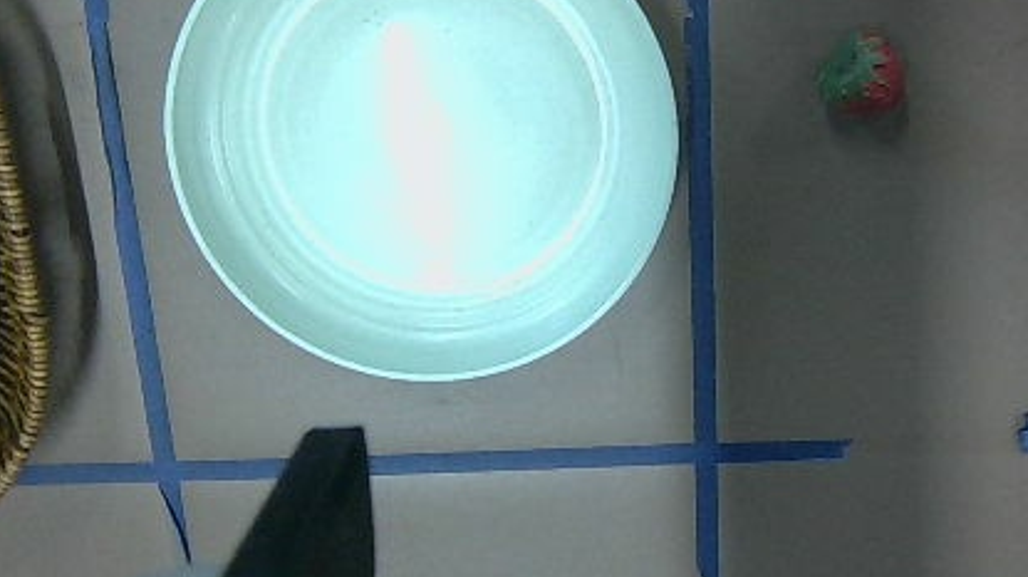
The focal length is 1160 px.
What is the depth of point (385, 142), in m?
0.464
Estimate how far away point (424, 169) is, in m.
0.467
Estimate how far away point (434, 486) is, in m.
0.514
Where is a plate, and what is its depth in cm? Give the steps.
Pixel: (422, 125)
Opposite edges: (164, 131), (677, 131)
Apparent span = 677 - 164 = 513 px
Actual span ≈ 19.8 cm
Distance = focal length * actual span / apparent span = 1160 * 19.8 / 513 = 44.8 cm
